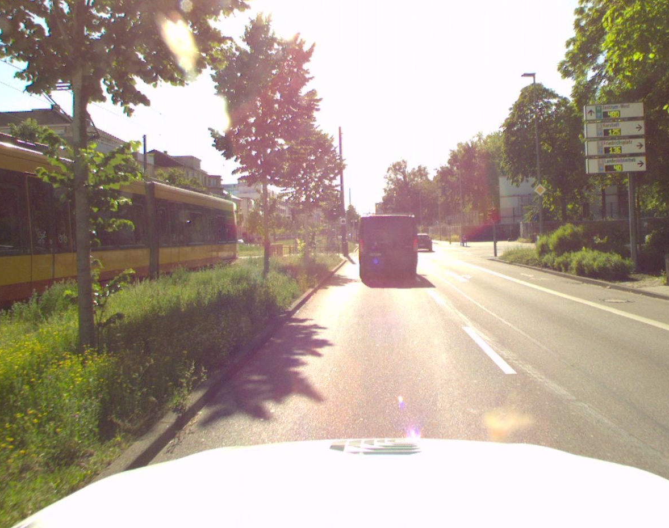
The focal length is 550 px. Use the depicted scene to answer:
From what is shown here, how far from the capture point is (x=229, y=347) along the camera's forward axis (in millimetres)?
6405

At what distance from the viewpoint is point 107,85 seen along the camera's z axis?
239 inches

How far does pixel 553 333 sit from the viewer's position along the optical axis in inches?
317

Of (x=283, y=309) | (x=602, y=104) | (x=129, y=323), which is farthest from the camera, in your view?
(x=602, y=104)

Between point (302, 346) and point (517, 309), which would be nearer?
point (302, 346)

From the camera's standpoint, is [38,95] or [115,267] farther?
[115,267]

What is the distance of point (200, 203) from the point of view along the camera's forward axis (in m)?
22.5

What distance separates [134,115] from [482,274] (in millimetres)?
15996

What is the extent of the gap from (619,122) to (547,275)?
5548 millimetres

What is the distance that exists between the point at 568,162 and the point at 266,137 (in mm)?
16117

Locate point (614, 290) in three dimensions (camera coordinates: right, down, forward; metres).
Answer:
(7.19, 0.67, 13.77)

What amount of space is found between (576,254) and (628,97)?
5.79 m

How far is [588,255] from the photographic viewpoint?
57.6 ft

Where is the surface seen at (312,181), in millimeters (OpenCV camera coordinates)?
(-917, -3730, 24745)

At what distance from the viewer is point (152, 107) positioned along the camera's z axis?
20.6 feet

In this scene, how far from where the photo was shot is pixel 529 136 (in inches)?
1051

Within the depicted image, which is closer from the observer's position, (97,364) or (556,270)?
(97,364)

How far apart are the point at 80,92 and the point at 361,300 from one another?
7588 millimetres

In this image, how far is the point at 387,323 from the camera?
9.34 metres

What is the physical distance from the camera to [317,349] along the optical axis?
749 cm

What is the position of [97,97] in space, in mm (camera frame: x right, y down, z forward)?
(-2717, -1918, 6448)

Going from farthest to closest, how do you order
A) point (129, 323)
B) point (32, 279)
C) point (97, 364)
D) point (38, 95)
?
1. point (32, 279)
2. point (129, 323)
3. point (38, 95)
4. point (97, 364)

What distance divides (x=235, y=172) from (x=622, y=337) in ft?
37.9
